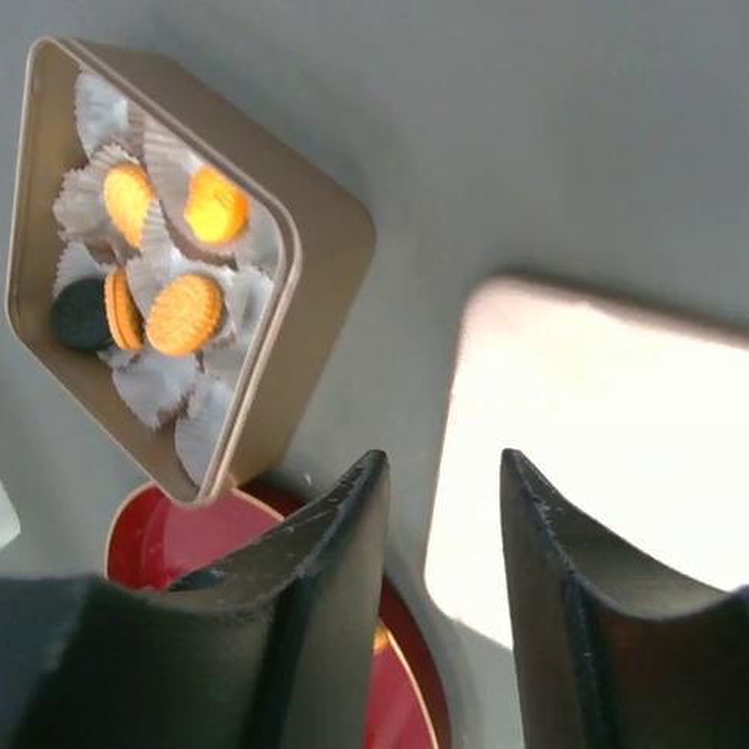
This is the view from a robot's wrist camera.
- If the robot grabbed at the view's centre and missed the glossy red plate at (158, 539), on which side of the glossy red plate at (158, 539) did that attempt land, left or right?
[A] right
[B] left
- [A]
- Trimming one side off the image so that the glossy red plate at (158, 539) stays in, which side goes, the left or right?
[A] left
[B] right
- [B]
